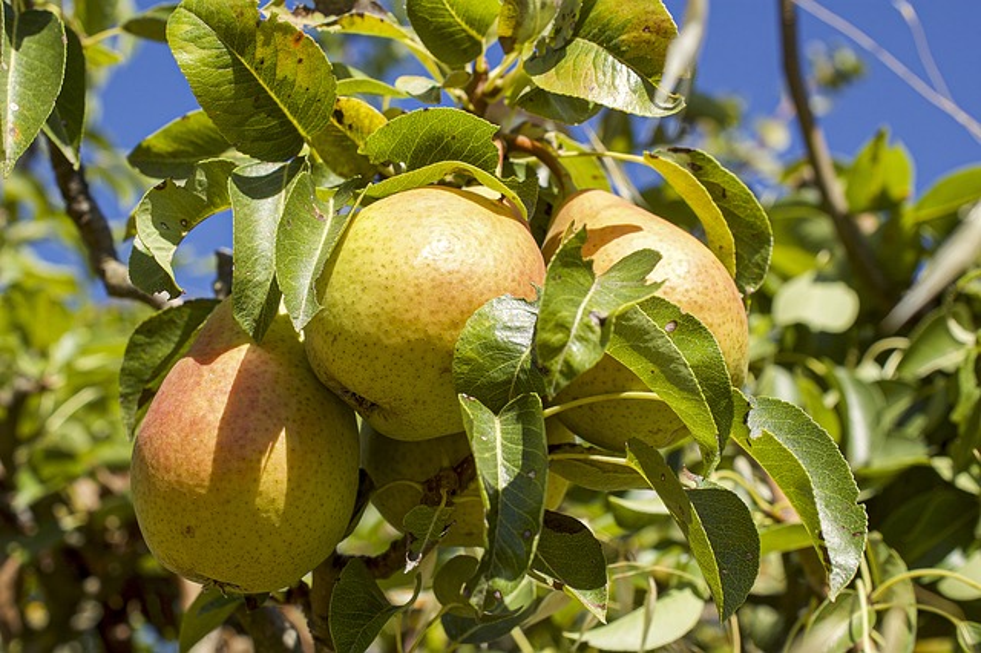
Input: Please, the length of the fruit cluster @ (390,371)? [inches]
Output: Estimated 7.7 in.
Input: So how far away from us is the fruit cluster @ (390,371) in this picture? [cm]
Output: 52.7 cm, roughly.
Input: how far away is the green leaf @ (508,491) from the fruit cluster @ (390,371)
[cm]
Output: Looks like 7.1 cm.
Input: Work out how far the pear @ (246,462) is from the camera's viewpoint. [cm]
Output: Somewhere near 53.2 cm.
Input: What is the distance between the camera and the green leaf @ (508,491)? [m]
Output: 0.474 m.
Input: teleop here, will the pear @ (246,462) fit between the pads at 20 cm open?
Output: Yep
